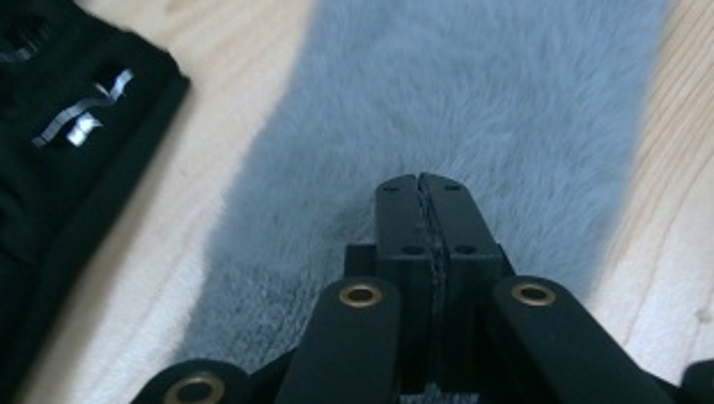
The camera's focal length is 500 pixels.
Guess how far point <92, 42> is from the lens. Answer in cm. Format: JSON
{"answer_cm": 15.2}
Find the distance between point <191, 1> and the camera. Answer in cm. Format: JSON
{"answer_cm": 17.2}
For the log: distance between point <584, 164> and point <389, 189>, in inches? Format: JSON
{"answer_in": 2.7}
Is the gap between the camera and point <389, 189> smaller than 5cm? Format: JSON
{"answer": false}
